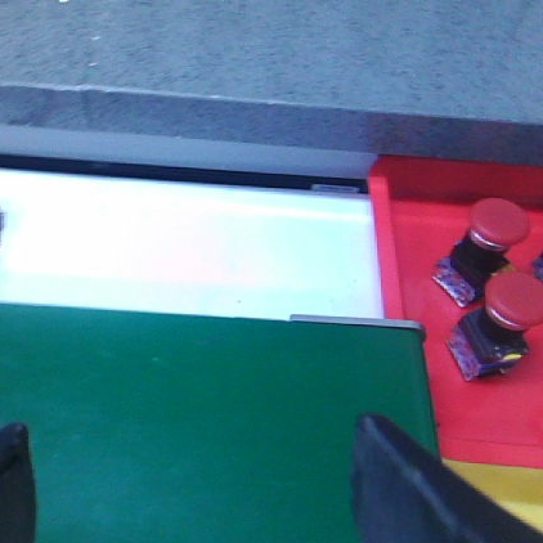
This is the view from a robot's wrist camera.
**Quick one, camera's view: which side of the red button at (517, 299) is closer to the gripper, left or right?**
left

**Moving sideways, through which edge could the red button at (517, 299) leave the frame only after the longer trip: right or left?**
left

